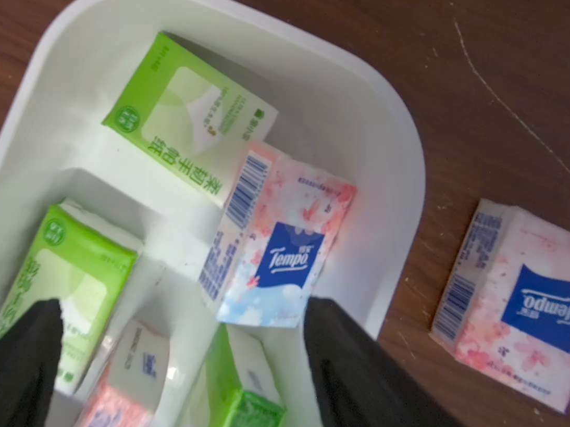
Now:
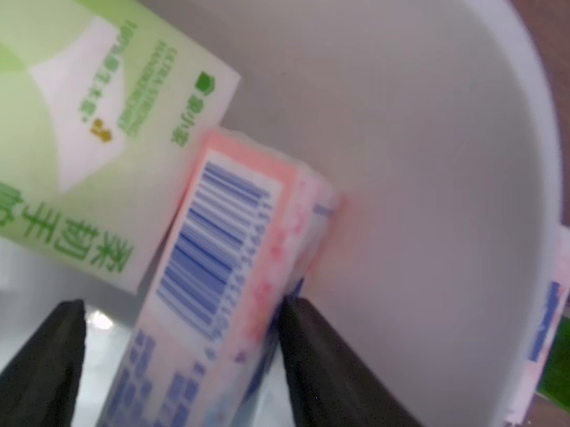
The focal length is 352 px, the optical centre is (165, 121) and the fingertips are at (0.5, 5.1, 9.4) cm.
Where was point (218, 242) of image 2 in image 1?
[249, 189]
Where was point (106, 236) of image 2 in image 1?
[210, 176]
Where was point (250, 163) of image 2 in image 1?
[261, 153]
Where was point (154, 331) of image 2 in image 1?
[223, 229]
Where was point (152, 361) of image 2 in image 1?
[221, 241]
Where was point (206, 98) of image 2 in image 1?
[259, 120]
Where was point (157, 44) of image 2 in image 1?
[237, 96]
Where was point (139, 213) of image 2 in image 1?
[227, 169]
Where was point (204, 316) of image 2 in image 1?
[241, 220]
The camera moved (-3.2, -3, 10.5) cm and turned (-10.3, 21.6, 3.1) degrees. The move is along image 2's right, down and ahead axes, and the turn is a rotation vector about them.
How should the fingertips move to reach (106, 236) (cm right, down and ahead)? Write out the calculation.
Same point in image 1: (210, 176)
Lens distortion: small
Corrected for the turn = (210, 176) rotated by (10.3, -21.6, -3.1) degrees = (76, 113)
Disparity in y = 113 − 236 = -123 px
Pixels from centre = 113 − 121 = -8 px
Depth = (focal length × move down − pixels from centre × move ahead) / disparity = (352 × (-3) − (-8) × 10.5) / (-123) = (-1056 − (-84)) / (-123) = -972 / (-123) = 7.9 cm
Right of the camera ≈ -1.4 cm
Down from the camera ≈ 2.4 cm
Offset = (right, down, depth) − fingertips = (-1.4, 2.4, 7.9) − (0.5, 5.1, 9.4) = (-1.9, -2.7, -1.5) cm
Is that point where the fingertips would close? no
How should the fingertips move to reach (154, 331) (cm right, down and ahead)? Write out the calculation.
Same point in image 1: (223, 229)
Lens distortion: small
Corrected for the turn = (223, 229) rotated by (10.3, -21.6, -3.1) degrees = (93, 163)
Disparity in y = 163 − 331 = -168 px
Pixels from centre = 163 − 121 = 42 px
Depth = (focal length × move down − pixels from centre × move ahead) / disparity = (352 × (-3) − 42 × 10.5) / (-168) = (-1056 − 441) / (-168) = -1497 / (-168) = 8.9 cm
Right of the camera ≈ -0.3 cm
Down from the camera ≈ 5.0 cm
Offset = (right, down, depth) − fingertips = (-0.3, 5.0, 8.9) − (0.5, 5.1, 9.4) = (-0.8, -0.1, -0.5) cm
Is that point where the fingertips would close? yes
